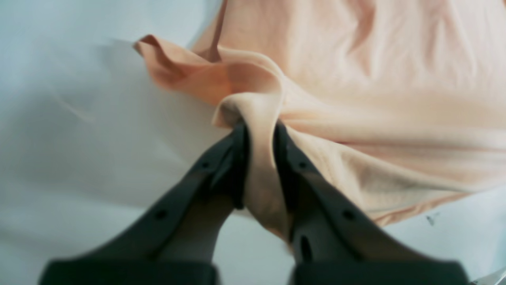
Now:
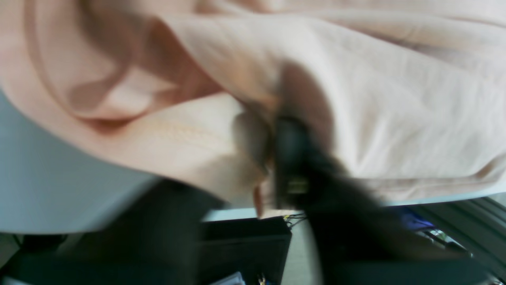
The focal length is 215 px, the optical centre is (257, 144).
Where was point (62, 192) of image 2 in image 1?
out of view
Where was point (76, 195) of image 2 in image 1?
out of view
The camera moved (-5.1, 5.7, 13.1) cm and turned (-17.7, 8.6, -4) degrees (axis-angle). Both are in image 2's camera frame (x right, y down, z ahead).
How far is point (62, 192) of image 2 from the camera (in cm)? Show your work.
In image 1: out of view, so can't triangulate
Depth ≈ 10.1 cm
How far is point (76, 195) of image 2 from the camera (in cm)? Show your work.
In image 1: out of view, so can't triangulate
Depth ≈ 10.2 cm
